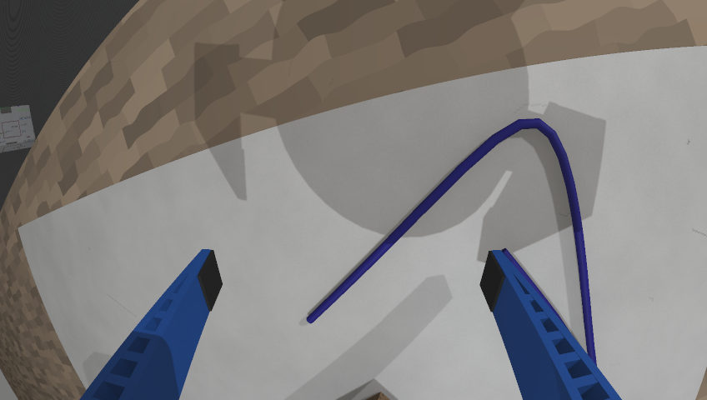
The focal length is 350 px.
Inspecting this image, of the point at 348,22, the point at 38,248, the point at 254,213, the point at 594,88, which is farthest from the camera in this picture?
the point at 38,248

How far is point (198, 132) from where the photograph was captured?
16.5cm

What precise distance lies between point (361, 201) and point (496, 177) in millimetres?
56

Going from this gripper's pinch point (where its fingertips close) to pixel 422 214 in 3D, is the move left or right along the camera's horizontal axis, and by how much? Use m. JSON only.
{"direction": "right", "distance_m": 0.028}

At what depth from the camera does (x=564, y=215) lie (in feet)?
0.403

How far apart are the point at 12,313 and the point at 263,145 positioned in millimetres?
654

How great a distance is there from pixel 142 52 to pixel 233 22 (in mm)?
68

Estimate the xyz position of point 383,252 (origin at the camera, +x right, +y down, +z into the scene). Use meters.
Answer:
(0.013, 0.022, 0.145)

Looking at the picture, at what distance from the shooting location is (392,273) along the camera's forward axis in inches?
5.92

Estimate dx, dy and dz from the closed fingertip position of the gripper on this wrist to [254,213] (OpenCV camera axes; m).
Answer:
(-0.047, -0.019, 0.040)

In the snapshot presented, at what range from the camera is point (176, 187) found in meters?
0.177

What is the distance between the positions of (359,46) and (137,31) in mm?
140

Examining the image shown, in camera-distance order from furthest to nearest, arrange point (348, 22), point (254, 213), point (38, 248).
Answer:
point (38, 248), point (254, 213), point (348, 22)

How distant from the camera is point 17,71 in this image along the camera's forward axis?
1544mm

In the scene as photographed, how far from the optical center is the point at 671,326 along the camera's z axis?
0.114m

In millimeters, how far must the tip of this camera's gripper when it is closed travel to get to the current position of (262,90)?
89

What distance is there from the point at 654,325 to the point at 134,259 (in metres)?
0.307

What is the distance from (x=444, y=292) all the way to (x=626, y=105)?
110 mm

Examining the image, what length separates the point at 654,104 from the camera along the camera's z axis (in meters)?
0.101

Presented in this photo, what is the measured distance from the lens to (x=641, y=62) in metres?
0.099

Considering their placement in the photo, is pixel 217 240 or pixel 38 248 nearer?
pixel 217 240

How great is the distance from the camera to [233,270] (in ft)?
0.581

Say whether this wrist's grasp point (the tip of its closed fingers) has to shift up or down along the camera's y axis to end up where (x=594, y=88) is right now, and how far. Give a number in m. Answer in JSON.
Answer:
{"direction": "up", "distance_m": 0.069}

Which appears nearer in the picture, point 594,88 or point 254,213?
point 594,88

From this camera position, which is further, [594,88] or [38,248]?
[38,248]

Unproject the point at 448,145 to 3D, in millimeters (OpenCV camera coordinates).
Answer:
(37, -21, 131)

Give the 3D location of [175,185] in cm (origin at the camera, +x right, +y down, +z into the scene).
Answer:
(-9.9, -0.8, 17.7)
